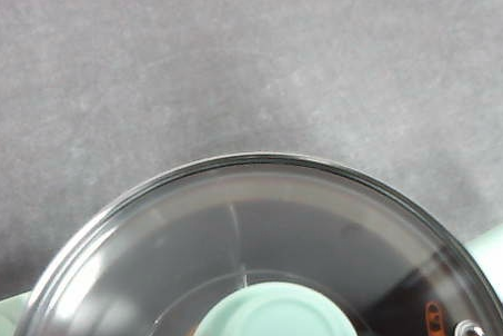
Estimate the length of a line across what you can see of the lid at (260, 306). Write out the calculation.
Physical size ≈ 15.0 cm
Endpoints: (21, 323), (492, 291)
Size in the image = √((492 - 21)² + (323 - 291)²) = 472 px
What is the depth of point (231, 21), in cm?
40.0
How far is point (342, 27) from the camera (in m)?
0.407
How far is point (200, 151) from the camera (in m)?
0.351
